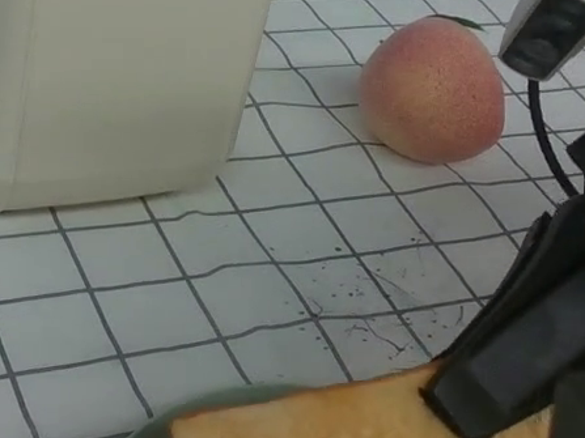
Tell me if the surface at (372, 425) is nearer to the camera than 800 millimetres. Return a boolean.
True
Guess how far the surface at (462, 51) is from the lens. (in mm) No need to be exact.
637
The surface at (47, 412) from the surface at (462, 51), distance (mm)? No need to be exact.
305
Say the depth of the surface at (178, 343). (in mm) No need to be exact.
510
